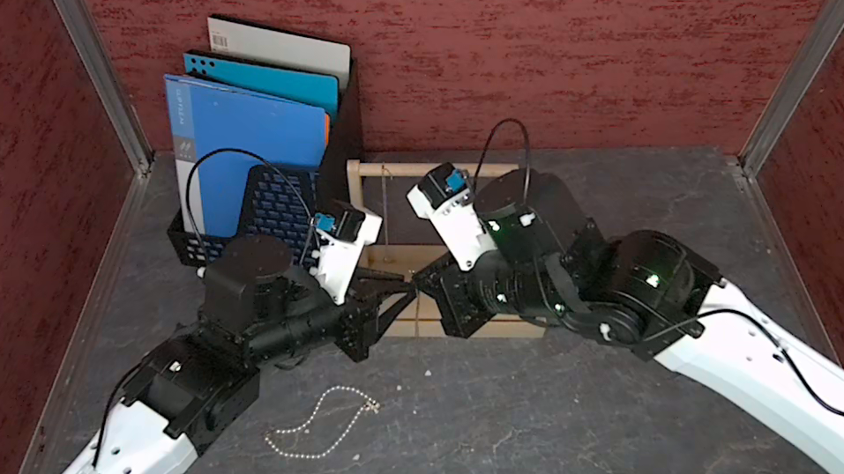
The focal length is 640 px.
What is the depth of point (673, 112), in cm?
119.7
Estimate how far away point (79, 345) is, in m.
1.026
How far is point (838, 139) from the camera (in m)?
1.033
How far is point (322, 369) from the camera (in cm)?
94.5
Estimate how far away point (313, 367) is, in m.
0.957
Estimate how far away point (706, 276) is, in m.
0.452
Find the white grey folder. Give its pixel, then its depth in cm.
(230, 39), 101.3 cm
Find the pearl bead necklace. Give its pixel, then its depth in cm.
(374, 405), 91.3 cm
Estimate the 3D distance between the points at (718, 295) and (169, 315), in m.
0.832
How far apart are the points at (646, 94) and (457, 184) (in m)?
0.738
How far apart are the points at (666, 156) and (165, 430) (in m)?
1.045
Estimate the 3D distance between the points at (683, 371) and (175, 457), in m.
0.379
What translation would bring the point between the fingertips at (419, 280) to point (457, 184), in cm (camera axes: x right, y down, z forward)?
3.3, -9.4, -11.0
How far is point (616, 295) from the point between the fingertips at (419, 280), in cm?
26.5
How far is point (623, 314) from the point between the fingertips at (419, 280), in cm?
26.6
